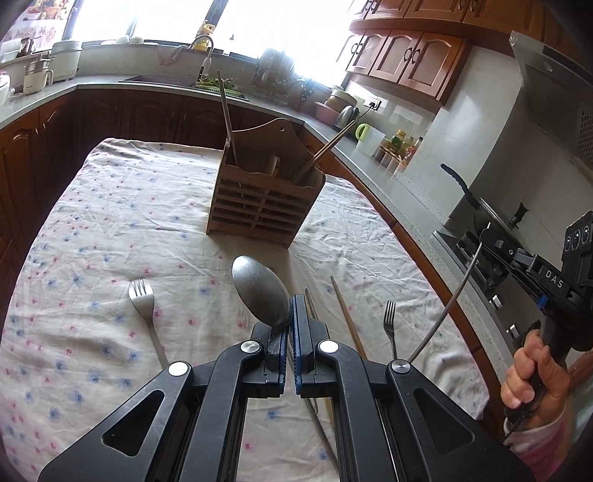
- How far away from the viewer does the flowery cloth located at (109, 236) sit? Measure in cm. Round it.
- around 24 cm
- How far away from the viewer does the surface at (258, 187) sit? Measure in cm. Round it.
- around 31 cm
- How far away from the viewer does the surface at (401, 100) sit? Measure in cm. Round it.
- around 130 cm
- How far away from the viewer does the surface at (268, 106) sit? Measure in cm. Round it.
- around 124 cm
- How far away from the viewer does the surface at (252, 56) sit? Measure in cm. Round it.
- around 140 cm
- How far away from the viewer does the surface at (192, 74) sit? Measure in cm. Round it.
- around 123 cm
